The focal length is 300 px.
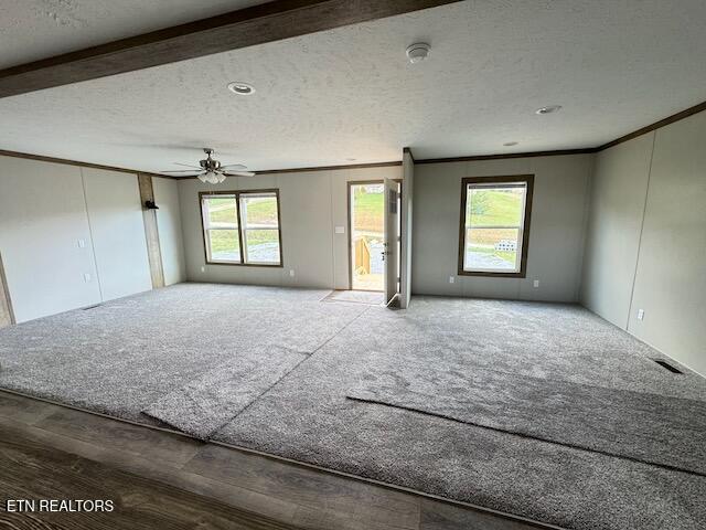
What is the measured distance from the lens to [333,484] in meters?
1.62

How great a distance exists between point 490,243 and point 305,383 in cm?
410

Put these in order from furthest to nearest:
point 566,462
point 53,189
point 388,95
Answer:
point 53,189, point 388,95, point 566,462

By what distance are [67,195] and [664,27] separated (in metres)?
7.10

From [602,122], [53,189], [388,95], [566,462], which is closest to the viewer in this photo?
[566,462]

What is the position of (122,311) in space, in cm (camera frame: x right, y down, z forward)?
(-370, 75, 476)

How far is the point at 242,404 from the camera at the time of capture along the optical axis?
7.58ft

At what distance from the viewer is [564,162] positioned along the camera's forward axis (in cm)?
464

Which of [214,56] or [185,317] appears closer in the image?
[214,56]

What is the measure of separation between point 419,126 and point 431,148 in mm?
1180

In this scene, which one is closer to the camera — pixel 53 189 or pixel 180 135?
pixel 180 135

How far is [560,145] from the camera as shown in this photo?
14.0 ft

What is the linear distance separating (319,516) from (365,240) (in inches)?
245

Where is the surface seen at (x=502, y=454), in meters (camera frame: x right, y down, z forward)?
(0.91, 1.15, 1.80)

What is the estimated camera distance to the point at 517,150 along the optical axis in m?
4.63

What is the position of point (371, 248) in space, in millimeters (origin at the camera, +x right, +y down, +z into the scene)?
(459, -403, 7469)

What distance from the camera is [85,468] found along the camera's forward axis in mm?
1588

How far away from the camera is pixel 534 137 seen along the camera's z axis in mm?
3828

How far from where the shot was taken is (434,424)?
2.07 metres

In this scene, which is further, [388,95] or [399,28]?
[388,95]

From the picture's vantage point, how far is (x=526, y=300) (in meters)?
5.07

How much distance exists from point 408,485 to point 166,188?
7.33 m

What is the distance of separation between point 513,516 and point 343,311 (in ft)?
11.1
